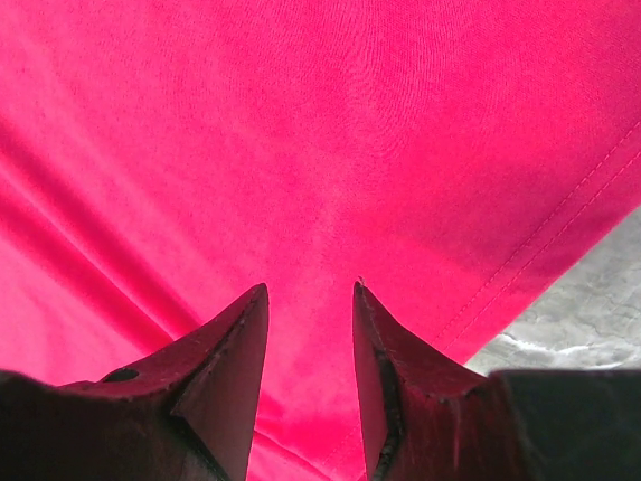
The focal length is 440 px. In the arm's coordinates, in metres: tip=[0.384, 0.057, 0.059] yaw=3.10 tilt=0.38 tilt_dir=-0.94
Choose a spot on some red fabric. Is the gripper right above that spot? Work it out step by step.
Red fabric: pixel (179, 141)
Where the gripper would land: (339, 226)
Offset right in the image ≈ -0.068 m
Offset up in the image ≈ 0.032 m
Image right, in the arm's axes = (cos(yaw), sin(yaw)) = (cos(3.10), sin(3.10)) = (-0.999, 0.042)
Image up, in the arm's axes = (-sin(yaw), cos(yaw)) = (-0.042, -0.999)
Move = offset right × image right + offset up × image up = -0.068 × (-0.999, 0.042) + 0.032 × (-0.042, -0.999) = (0.067, -0.035) m
Target = tip + move = (0.384, 0.057) + (0.067, -0.035) = (0.451, 0.022) m
Distance to move = √(0.067² + (-0.035)²) = 0.076 m
Lined up (within 0.02 m)? 0.076 ≥ 0.02, so no
